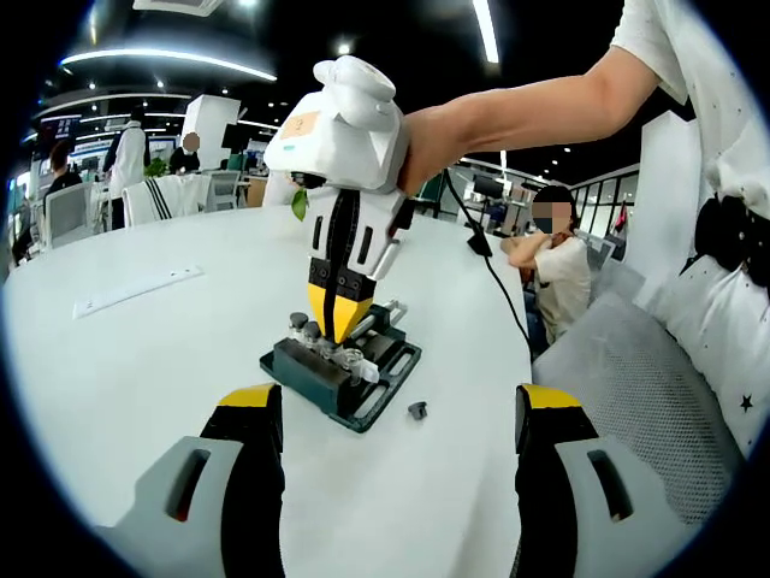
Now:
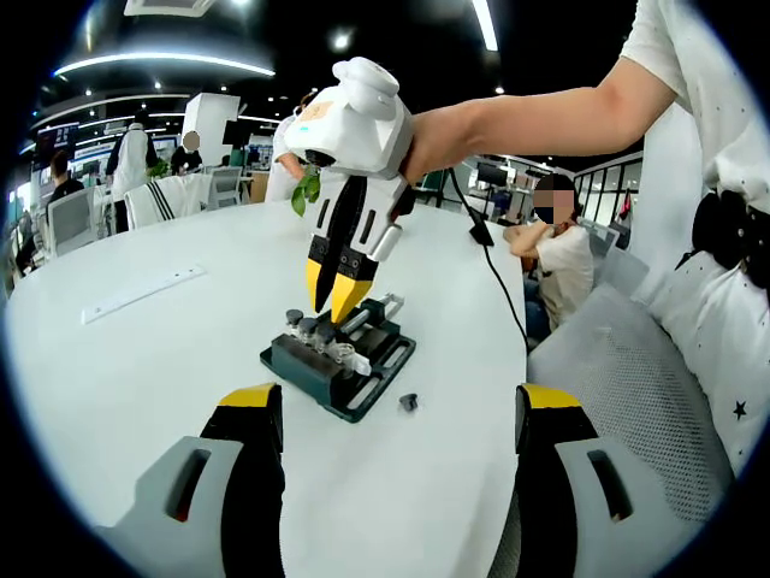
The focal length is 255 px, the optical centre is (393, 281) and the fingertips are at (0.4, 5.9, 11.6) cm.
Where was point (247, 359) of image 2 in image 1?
[246, 362]
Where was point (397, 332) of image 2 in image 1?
[402, 339]
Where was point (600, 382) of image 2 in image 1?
[607, 385]
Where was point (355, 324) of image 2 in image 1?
[361, 330]
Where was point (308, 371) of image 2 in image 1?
[313, 377]
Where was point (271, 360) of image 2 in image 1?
[272, 365]
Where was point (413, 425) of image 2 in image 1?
[420, 433]
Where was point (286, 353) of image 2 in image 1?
[289, 358]
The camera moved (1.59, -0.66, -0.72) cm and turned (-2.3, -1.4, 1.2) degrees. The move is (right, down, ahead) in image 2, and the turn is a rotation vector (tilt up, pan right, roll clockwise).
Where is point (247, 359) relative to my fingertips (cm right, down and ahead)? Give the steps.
Match in image 1: (246, 362)
Lens distortion: too large to triangulate
Estimated depth ≈ 25.0 cm
Right of the camera ≈ -17.0 cm
Down from the camera ≈ 9.1 cm
Offset = (right, down, depth) - fingertips = (-17.0, 9.1, 25.0) - (0.4, 5.9, 11.6) = (-17.4, 3.2, 13.4) cm
Between the fingers? no
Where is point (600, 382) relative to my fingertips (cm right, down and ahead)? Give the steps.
Match in image 1: (607, 385)
Lens distortion: too large to triangulate
Estimated depth ≈ 19.7 cm
Right of the camera ≈ 23.1 cm
Down from the camera ≈ 11.3 cm
Offset = (right, down, depth) - fingertips = (23.1, 11.3, 19.7) - (0.4, 5.9, 11.6) = (22.7, 5.4, 8.1) cm
Between the fingers? no
